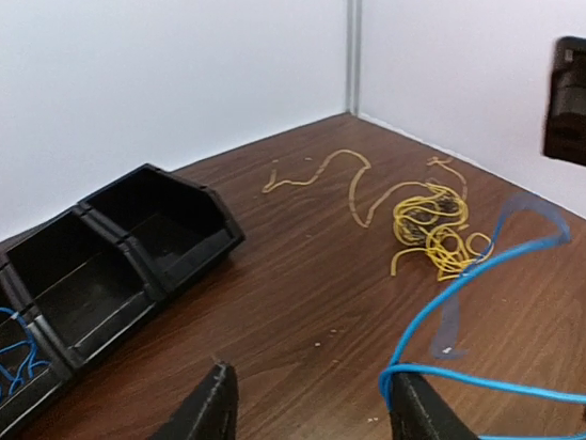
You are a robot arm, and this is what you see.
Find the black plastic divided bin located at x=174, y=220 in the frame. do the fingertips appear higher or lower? lower
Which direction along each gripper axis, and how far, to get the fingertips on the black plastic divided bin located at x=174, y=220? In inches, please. left by 7.6 inches, down by 5.6 inches, forward by 13.9 inches
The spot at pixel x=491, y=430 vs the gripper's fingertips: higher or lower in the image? lower
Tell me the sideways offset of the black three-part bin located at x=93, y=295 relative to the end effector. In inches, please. left by 10.2 inches
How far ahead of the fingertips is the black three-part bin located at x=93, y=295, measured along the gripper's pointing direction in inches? 8.4 inches
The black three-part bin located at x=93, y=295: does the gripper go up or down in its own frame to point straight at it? down
